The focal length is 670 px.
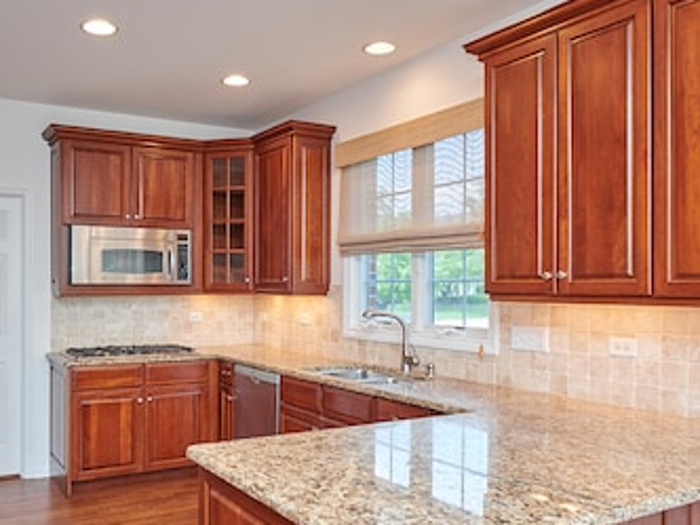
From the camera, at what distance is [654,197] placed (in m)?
2.36

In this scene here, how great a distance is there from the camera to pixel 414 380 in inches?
141

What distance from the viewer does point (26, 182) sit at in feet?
14.5

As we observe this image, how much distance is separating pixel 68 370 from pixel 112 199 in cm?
121

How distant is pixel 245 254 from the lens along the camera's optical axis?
487 cm

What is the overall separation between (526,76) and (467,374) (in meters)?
1.51

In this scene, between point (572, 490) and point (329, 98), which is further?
point (329, 98)

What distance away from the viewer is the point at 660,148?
235 cm

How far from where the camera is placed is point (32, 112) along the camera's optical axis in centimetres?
448

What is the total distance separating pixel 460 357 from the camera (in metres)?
3.59

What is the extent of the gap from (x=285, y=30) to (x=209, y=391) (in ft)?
8.09

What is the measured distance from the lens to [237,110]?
16.2ft

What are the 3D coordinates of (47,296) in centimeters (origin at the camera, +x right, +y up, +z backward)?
(-215, -24, -451)

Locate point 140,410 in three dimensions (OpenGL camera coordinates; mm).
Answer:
(-1394, -978, -4291)

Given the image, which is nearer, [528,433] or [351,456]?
[351,456]

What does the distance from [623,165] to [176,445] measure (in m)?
3.29

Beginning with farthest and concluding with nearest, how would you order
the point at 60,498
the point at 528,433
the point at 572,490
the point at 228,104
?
the point at 228,104 → the point at 60,498 → the point at 528,433 → the point at 572,490

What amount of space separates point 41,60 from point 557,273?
2.93 m

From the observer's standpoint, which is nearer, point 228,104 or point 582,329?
point 582,329

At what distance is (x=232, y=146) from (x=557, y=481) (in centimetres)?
367

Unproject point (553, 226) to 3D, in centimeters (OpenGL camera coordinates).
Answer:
(74, 13, -266)

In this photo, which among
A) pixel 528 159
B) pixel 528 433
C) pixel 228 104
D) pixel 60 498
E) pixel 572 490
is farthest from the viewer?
pixel 228 104

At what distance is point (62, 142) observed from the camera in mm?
4320
